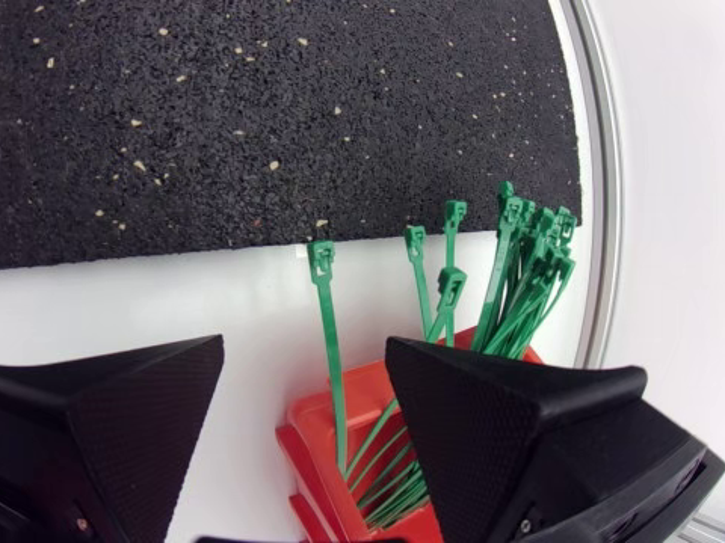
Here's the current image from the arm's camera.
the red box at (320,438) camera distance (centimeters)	12.6
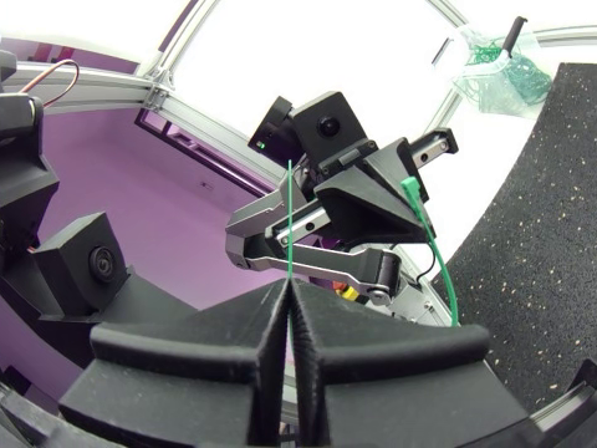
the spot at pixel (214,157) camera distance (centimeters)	285.0
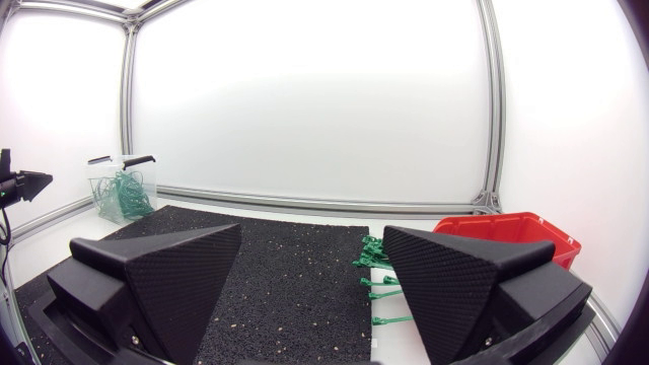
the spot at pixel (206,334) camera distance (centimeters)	20.4
